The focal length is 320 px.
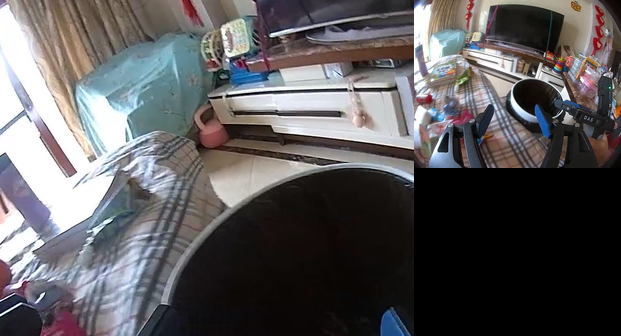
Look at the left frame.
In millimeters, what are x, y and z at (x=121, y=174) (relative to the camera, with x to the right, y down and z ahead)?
(-158, 8, 576)

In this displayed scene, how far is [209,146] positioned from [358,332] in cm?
172.3

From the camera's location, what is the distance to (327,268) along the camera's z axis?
0.277m

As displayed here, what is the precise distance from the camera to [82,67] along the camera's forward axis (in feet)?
8.063

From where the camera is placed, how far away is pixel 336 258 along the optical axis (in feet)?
0.893

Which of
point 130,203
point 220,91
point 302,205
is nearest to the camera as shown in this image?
point 302,205

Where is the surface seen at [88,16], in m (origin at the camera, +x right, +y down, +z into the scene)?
(-1.050, -1.296, 2.392)

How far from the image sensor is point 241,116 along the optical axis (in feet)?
5.549

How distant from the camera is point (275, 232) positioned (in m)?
0.276

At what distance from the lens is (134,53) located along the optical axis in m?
2.214

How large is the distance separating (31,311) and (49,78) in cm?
261.0

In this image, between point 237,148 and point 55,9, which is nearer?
point 237,148

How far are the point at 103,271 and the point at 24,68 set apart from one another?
260.9 cm

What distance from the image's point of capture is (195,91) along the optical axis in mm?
1863

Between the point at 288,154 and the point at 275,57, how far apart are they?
0.455 m

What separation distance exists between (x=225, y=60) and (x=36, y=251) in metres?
1.510

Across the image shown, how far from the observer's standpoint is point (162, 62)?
190.1cm

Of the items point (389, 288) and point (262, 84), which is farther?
point (262, 84)

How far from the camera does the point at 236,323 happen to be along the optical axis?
0.248m

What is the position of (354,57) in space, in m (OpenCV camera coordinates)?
(0.468, -0.391, 0.952)

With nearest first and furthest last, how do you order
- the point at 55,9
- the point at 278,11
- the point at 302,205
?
the point at 302,205 → the point at 278,11 → the point at 55,9

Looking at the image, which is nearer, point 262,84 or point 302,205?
point 302,205

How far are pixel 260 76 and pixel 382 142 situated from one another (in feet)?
2.312
